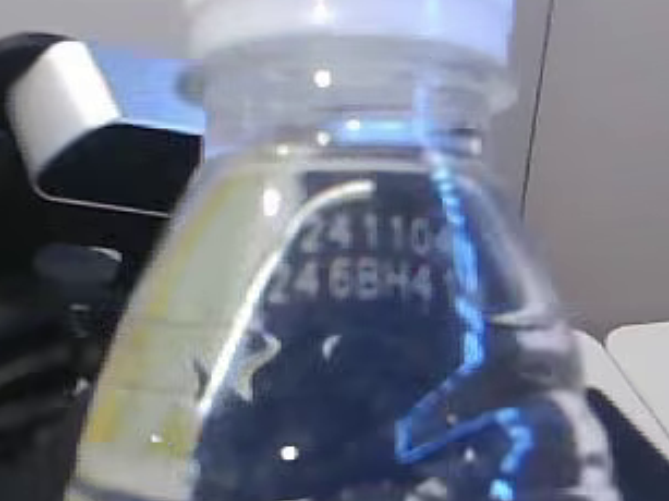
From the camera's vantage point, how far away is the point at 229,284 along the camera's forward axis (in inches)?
3.39

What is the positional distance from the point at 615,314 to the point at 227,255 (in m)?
1.532

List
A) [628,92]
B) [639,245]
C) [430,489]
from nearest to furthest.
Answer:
1. [430,489]
2. [628,92]
3. [639,245]

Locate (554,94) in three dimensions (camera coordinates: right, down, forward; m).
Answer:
(0.284, -0.201, 1.368)

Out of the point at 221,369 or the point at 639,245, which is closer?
the point at 221,369

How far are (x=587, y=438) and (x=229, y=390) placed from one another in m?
0.028

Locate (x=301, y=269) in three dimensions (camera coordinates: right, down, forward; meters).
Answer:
(-0.003, 0.001, 0.084)

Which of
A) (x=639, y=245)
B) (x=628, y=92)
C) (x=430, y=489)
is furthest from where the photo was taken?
(x=639, y=245)

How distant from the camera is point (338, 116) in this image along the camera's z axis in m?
0.092

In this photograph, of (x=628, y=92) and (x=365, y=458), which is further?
(x=628, y=92)

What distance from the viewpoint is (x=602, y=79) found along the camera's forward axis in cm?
136.3

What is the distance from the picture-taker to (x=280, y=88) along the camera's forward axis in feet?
0.308

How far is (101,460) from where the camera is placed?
0.281 feet

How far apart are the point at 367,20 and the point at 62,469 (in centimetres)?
4.8

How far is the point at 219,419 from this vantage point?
81mm

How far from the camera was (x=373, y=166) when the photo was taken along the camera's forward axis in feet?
0.291

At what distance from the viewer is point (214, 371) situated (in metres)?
0.083

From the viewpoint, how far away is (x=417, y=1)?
0.093 metres

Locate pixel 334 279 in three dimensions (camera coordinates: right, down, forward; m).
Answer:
(0.000, 0.002, 0.083)

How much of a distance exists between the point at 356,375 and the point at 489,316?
1.2 cm

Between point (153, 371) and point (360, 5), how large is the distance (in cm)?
3.6
